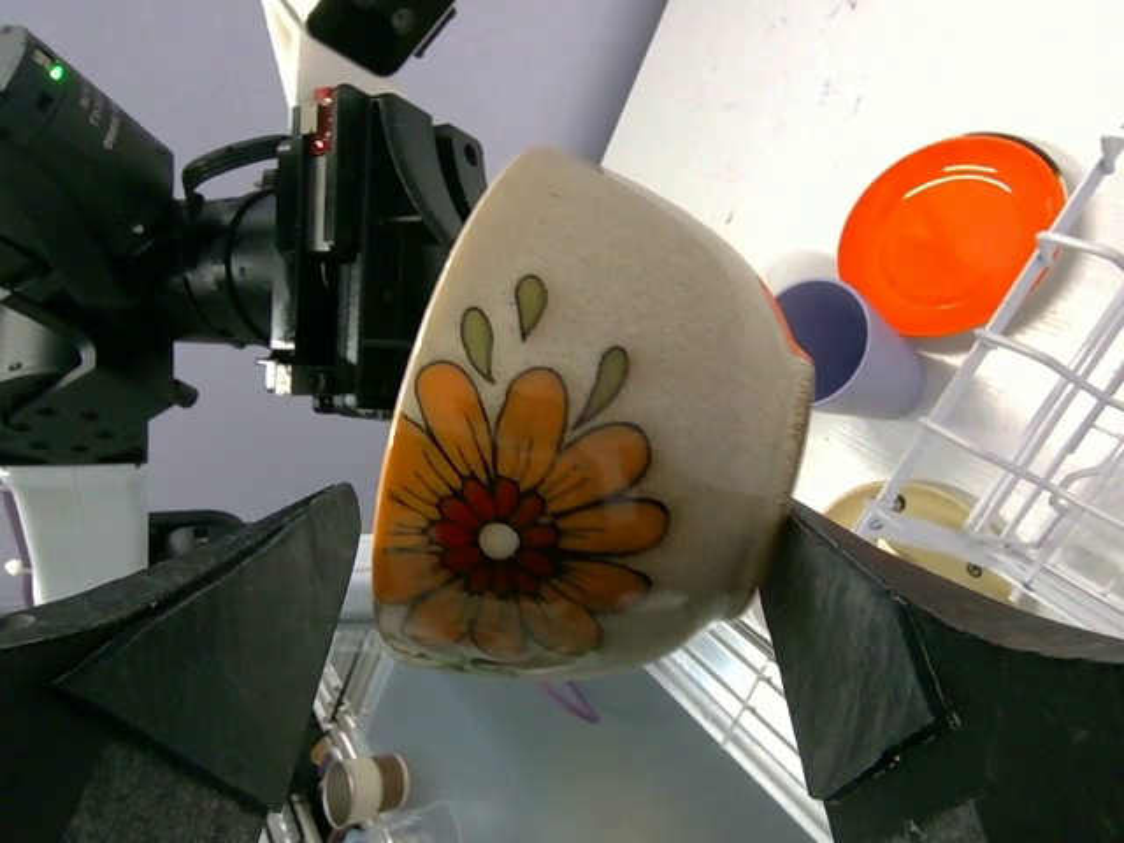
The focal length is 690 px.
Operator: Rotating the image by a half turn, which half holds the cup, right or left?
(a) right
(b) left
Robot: b
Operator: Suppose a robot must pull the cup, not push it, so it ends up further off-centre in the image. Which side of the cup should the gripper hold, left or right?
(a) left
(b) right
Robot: b
